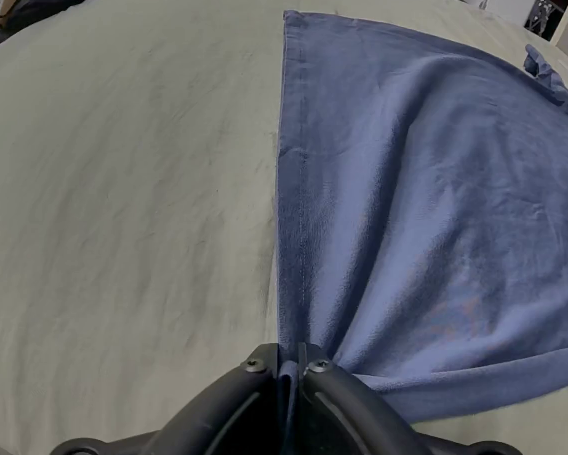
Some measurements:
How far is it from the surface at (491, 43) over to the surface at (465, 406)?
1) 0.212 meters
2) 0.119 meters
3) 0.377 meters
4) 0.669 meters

4) 0.669 meters

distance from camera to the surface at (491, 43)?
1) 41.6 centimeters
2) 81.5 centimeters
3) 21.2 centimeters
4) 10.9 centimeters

1) 41.6 centimeters

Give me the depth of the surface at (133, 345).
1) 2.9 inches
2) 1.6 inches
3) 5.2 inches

3) 5.2 inches

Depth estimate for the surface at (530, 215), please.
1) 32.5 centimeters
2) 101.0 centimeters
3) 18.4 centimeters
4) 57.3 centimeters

3) 18.4 centimeters

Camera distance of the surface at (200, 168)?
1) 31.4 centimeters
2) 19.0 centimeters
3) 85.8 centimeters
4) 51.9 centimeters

2) 19.0 centimeters

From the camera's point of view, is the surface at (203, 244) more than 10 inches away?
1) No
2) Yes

1) No

